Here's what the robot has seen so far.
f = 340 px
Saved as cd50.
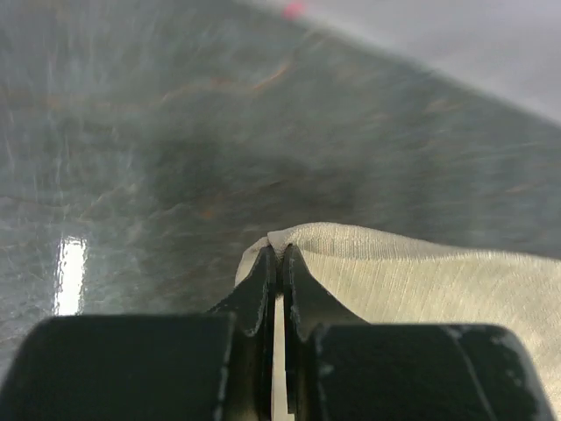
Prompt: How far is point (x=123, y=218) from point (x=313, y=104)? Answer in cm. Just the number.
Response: 26.4

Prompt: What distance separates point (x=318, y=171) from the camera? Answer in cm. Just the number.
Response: 44.5

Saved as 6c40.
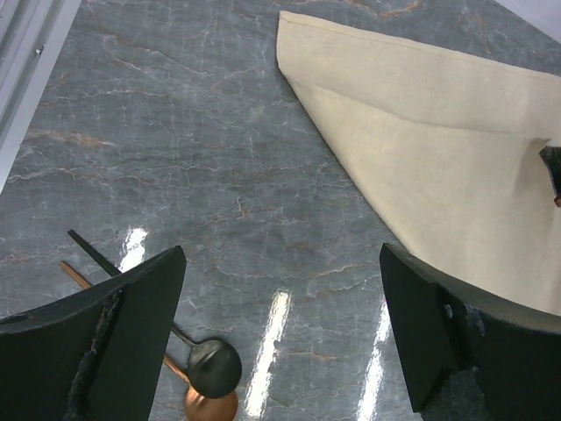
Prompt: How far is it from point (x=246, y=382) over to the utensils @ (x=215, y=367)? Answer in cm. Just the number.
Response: 4.8

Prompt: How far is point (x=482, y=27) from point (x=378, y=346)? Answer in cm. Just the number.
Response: 44.8

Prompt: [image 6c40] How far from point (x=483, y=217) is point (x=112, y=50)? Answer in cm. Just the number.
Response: 47.4

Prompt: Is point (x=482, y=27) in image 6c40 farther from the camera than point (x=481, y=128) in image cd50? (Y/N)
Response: N.

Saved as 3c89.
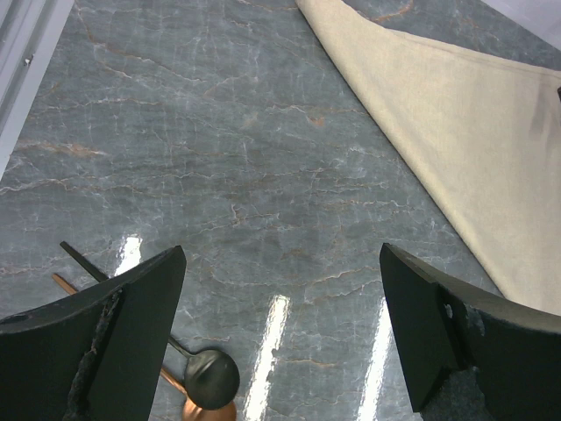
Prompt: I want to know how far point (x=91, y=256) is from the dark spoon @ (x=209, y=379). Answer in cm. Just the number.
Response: 15.5

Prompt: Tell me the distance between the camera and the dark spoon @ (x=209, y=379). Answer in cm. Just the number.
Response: 31.2

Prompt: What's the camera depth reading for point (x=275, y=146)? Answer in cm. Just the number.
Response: 36.8

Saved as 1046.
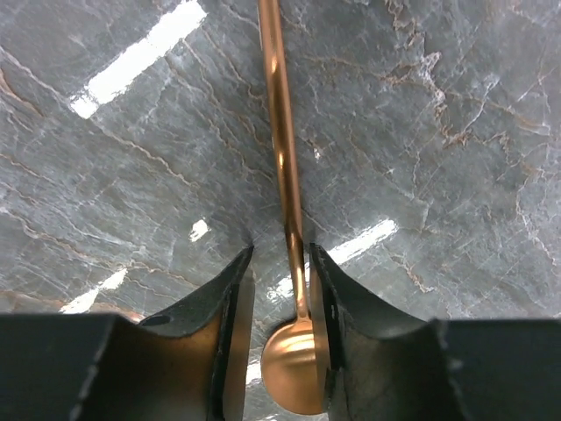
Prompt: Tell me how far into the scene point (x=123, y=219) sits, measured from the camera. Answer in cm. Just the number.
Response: 13.6

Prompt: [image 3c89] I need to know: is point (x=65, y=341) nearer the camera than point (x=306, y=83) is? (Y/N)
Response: Y.

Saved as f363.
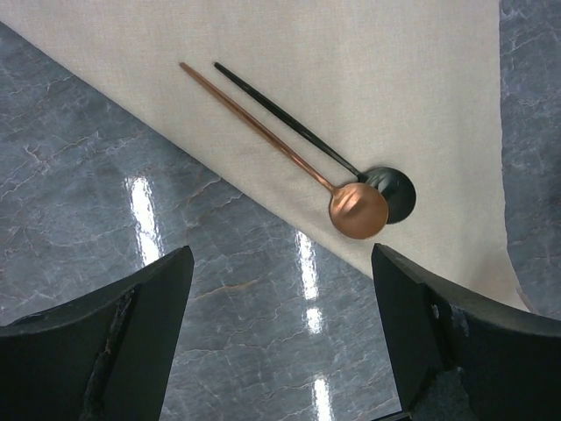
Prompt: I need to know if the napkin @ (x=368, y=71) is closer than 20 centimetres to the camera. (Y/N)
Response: N.

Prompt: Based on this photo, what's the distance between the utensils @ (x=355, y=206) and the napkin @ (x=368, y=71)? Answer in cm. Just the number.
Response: 12.1

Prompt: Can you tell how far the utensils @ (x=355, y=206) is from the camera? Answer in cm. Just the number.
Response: 30.0

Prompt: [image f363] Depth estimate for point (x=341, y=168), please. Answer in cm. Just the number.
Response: 31.0

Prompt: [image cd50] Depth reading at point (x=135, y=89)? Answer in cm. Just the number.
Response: 34.9

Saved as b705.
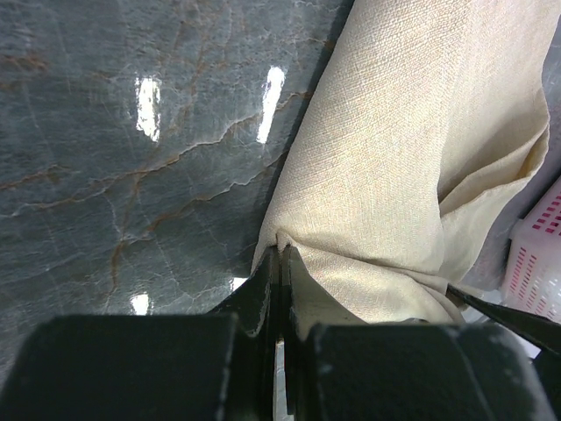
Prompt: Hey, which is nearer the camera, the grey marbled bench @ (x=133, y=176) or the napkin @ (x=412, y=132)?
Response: grey marbled bench

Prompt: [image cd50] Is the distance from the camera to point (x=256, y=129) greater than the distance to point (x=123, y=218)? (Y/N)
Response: Y.

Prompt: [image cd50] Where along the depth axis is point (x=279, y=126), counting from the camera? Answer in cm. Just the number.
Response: 41.9

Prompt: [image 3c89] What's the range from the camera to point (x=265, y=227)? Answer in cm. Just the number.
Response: 35.9

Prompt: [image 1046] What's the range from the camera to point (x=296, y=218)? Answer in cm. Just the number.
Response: 14.2

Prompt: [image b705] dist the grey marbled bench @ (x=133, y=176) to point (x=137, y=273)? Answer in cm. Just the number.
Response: 3.7

